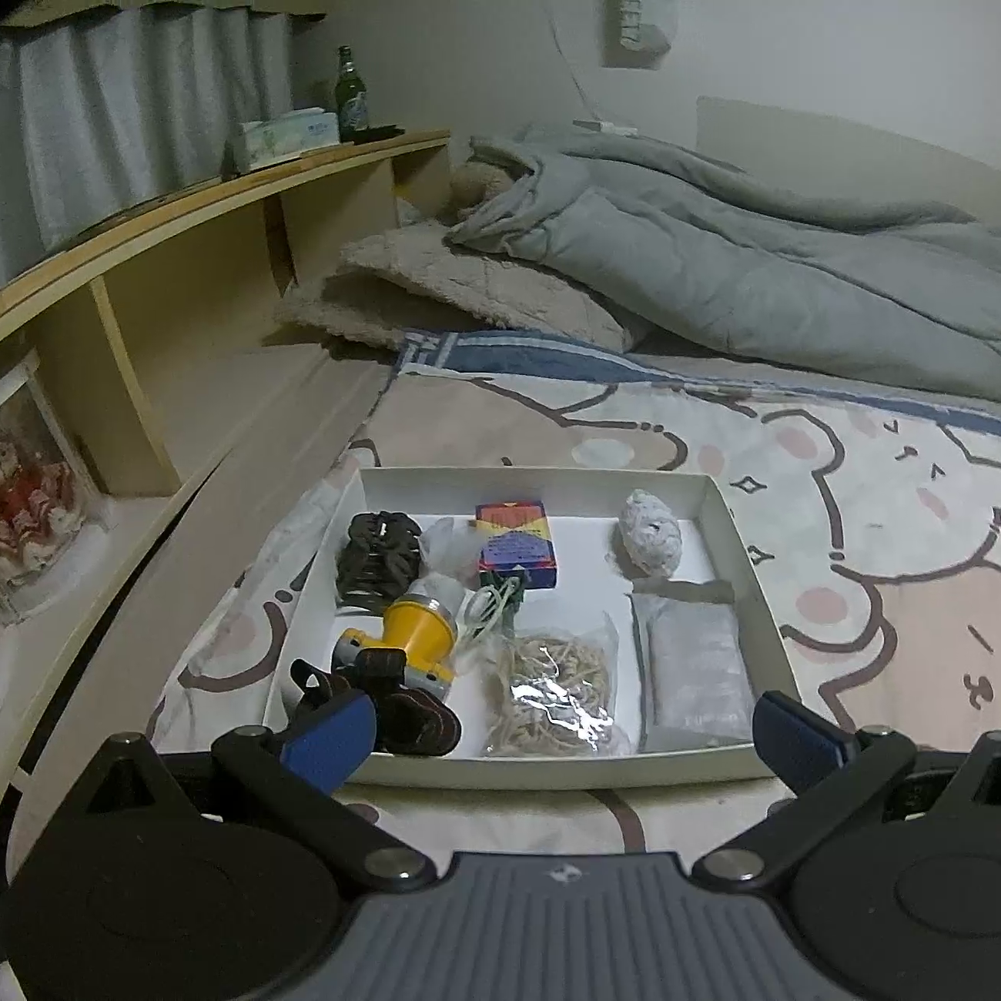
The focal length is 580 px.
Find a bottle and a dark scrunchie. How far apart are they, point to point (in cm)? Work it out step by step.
Bottle: at (350, 96), depth ~ 87.5 cm
Dark scrunchie: at (376, 559), depth ~ 40.4 cm
Difference across the image ~ 105.9 cm
Depth difference = 87.5 - 40.4 = 47.1 cm
Total distance = sqrt(difference across the image**2 + depth difference**2) = sqrt(105.9**2 + 47.1**2) = 115.9 cm
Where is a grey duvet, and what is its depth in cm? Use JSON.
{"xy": [758, 255], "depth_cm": 78.4}
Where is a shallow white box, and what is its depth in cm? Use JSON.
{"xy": [736, 556], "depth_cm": 43.4}
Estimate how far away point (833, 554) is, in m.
0.479
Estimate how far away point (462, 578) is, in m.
0.417
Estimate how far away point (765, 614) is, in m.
0.376
